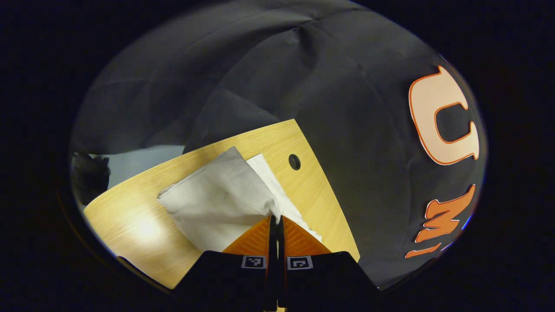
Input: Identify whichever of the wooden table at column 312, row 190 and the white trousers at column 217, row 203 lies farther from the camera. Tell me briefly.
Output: The wooden table is further.
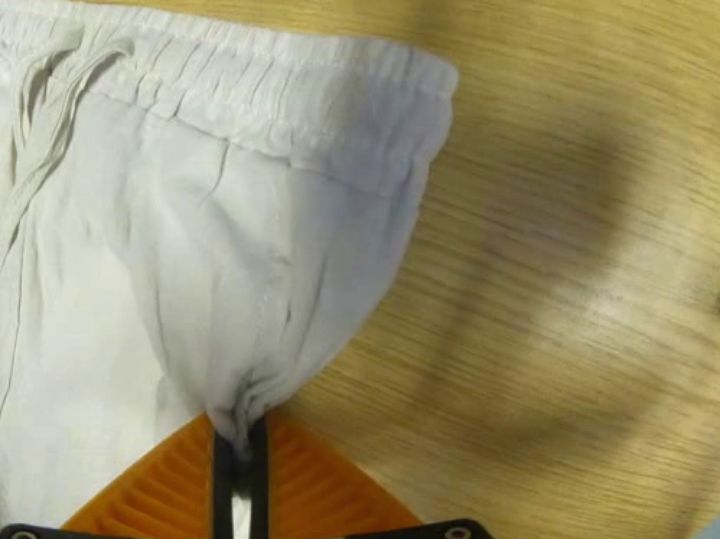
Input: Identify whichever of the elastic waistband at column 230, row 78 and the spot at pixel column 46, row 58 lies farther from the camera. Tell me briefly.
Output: The spot at pixel column 46, row 58 is further.
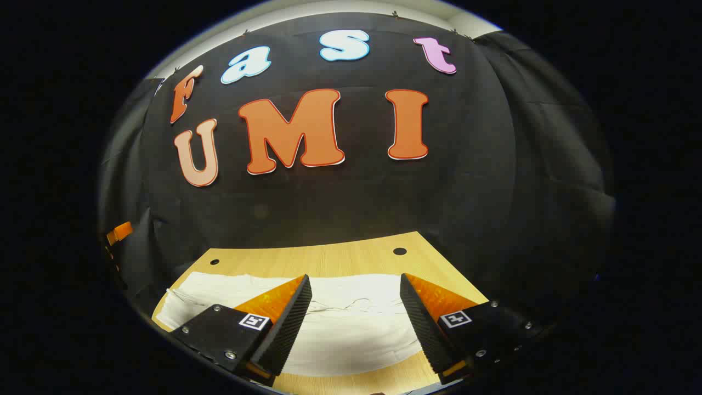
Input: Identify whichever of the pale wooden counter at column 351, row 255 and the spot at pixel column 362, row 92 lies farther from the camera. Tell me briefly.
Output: The pale wooden counter at column 351, row 255 is further.
